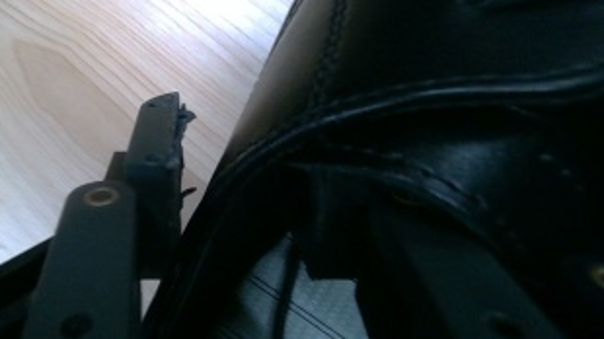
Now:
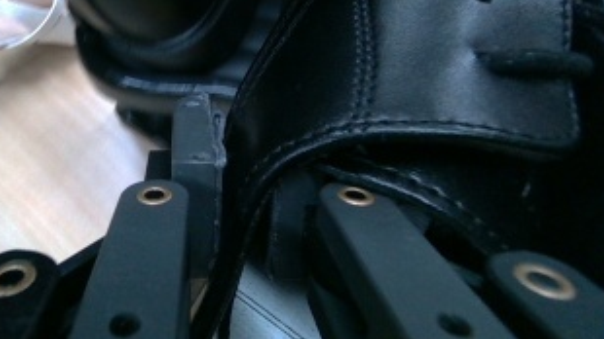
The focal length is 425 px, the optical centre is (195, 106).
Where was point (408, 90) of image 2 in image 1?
moved
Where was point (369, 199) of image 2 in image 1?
on the gripper
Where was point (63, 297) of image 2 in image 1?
on the gripper
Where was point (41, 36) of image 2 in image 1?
out of view
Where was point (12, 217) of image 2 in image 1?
out of view
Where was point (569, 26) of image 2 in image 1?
moved
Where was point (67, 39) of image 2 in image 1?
out of view
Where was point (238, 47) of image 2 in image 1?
out of view
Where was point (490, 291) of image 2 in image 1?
on the gripper
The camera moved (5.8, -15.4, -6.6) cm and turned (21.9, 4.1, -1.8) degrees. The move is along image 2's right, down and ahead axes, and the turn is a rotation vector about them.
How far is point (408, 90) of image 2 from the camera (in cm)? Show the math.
In image 1: it moved, so can't triangulate
Depth ≈ 7.9 cm
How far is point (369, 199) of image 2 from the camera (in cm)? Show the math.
In image 1: it moves with the camera, so can't triangulate
Depth ≈ 7.2 cm
